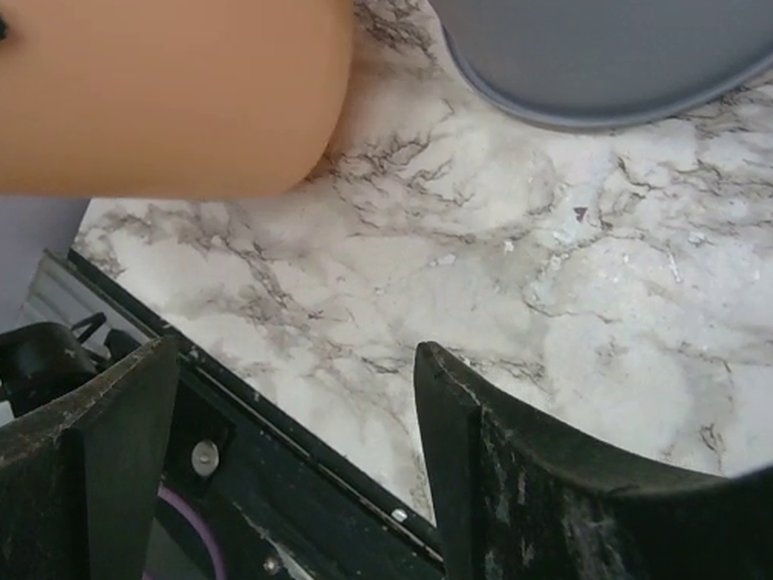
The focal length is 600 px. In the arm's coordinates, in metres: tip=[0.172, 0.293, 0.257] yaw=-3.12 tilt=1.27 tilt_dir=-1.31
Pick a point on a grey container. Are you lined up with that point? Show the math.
Grey container: pixel (588, 19)
Spot straight below the gripper: (571, 420)
Offset right in the image ≈ 0.060 m
Offset up in the image ≈ 0.176 m
Image right, in the arm's axes = (cos(yaw), sin(yaw)) = (cos(-3.12), sin(-3.12)) = (-1.000, -0.022)
Image up, in the arm's axes = (-sin(yaw), cos(yaw)) = (0.022, -1.000)
Move = offset right × image right + offset up × image up = 0.060 × (-1.000, -0.022) + 0.176 × (0.022, -1.000) = (-0.056, -0.177) m
Target = tip + move = (0.172, 0.293) + (-0.056, -0.177) = (0.116, 0.116) m
Length of the move = √((-0.056)² + (-0.177)²) = 0.186 m
Lined up (within 0.02 m)? 0.186 ≥ 0.02, so no
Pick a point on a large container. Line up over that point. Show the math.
Large container: pixel (173, 61)
Spot straight below the gripper: (571, 420)
Offset right in the image ≈ -0.136 m
Offset up in the image ≈ 0.192 m
Image right, in the arm's axes = (cos(yaw), sin(yaw)) = (cos(-3.12), sin(-3.12)) = (-1.000, -0.022)
Image up, in the arm's axes = (-sin(yaw), cos(yaw)) = (0.022, -1.000)
Move = offset right × image right + offset up × image up = -0.136 × (-1.000, -0.022) + 0.192 × (0.022, -1.000) = (0.140, -0.189) m
Target = tip + move = (0.172, 0.293) + (0.140, -0.189) = (0.312, 0.104) m
Length of the move = √(0.140² + (-0.189)²) = 0.235 m
Lined up before the move (within 0.02 m)? 0.235 ≥ 0.02, so no
